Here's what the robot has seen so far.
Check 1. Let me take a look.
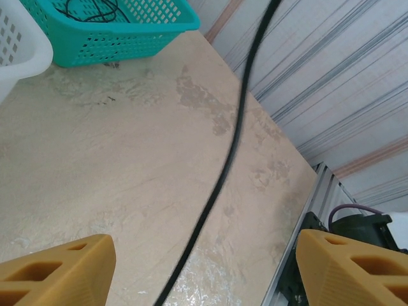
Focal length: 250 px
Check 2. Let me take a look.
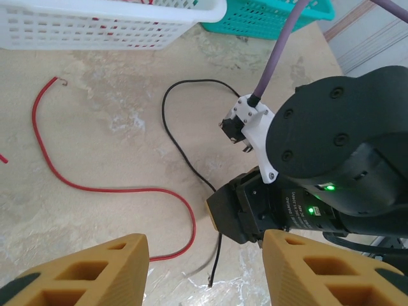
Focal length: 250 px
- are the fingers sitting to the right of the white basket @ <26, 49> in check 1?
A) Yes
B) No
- A) Yes
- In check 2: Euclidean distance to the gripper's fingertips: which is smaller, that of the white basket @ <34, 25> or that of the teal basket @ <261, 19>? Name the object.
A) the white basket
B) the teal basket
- A) the white basket
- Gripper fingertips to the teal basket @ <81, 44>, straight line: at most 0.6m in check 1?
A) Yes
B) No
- A) Yes
